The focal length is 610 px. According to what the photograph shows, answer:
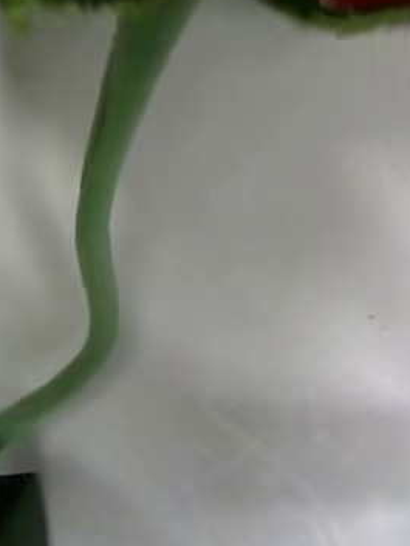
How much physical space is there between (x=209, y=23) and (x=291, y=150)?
23mm

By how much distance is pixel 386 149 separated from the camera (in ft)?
0.305

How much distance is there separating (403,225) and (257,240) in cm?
2.4

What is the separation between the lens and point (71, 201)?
9.5 cm

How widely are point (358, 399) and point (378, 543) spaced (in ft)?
0.105

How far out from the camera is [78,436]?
11.1 centimetres

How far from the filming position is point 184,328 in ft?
0.339

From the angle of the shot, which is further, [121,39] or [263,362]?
[263,362]

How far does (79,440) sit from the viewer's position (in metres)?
0.111

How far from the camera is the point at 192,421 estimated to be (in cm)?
11.0

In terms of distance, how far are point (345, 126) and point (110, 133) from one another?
0.118 ft

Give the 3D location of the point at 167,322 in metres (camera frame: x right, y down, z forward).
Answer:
(-0.006, 0.008, 0.103)

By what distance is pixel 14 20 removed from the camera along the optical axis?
0.277 ft

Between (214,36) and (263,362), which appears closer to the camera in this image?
(214,36)

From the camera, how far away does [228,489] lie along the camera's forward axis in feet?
0.379

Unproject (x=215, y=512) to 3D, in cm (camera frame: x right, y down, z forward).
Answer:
(0.2, 4.3, 11.7)

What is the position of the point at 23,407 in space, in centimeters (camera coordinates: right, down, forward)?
(-3.0, 2.2, 10.8)

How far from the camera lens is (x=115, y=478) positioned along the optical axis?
0.114 meters

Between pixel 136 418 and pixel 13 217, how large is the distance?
41 mm
